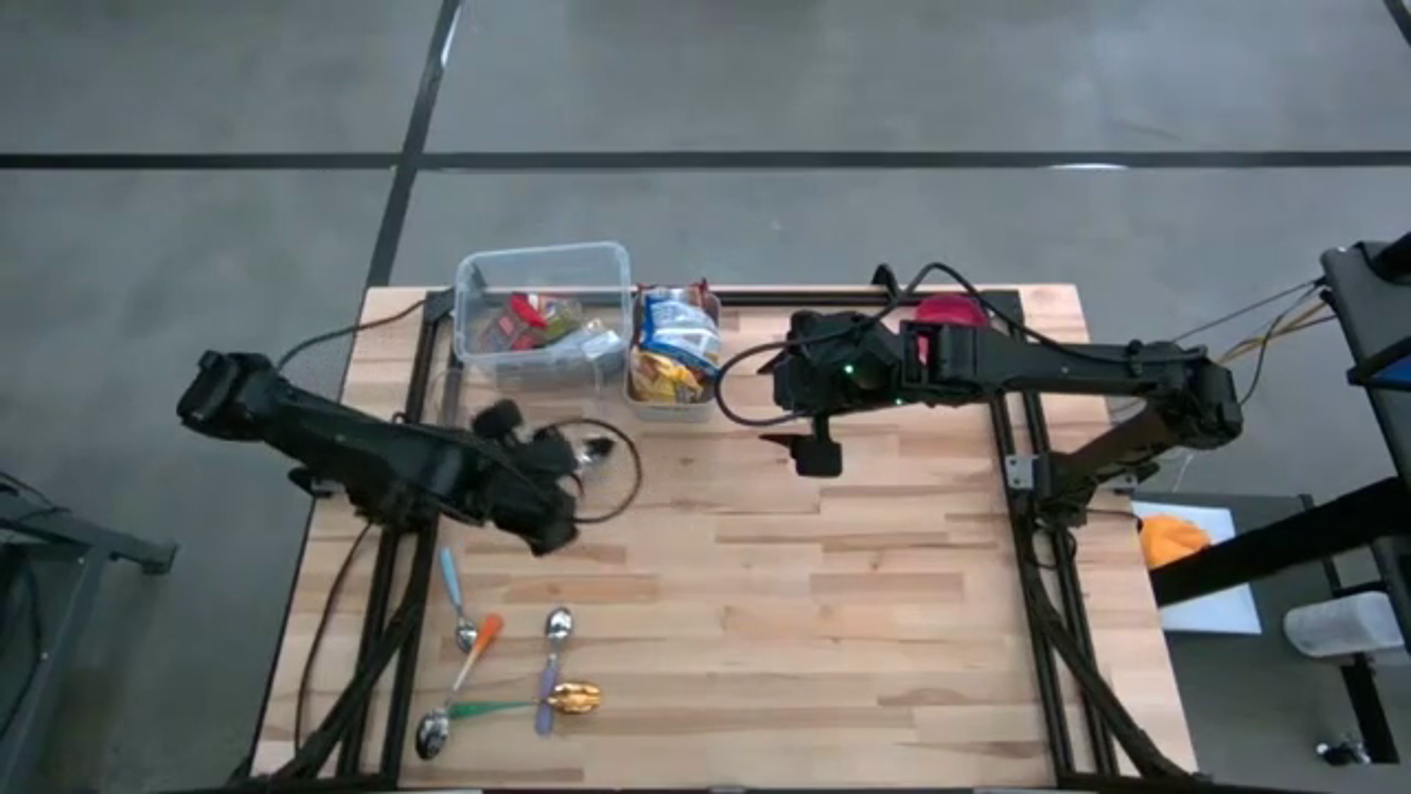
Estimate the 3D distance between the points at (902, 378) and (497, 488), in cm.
41.1
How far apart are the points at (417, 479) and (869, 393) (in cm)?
44.9
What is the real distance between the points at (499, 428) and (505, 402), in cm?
3.2
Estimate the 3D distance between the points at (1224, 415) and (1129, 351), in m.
0.11
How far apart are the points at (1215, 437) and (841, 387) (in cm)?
35.4
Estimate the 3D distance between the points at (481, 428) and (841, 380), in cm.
42.0
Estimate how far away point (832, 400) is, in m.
0.74
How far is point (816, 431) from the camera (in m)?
0.79
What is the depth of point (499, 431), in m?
0.82
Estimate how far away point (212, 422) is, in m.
0.67
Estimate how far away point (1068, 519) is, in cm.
91.8
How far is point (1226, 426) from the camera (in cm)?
66.4
